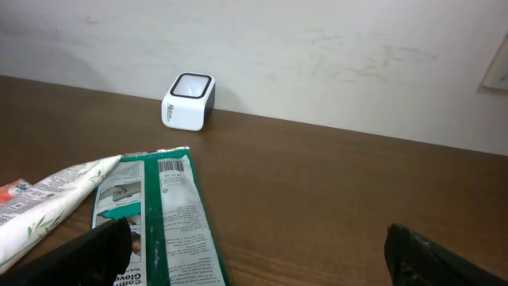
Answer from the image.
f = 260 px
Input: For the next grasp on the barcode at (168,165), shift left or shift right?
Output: Left
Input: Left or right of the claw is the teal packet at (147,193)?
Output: Left
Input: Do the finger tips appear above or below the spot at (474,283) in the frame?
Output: Above
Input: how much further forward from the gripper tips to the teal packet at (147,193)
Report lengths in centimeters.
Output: 20.8 centimeters
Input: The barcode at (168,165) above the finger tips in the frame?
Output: Yes
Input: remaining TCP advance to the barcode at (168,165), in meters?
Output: 0.276 meters
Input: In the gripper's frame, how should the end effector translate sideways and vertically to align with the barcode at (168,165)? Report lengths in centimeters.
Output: Left 13.1 centimeters; down 12.8 centimeters
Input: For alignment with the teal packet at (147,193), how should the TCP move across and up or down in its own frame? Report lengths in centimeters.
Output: Left 14.0 centimeters; down 13.1 centimeters
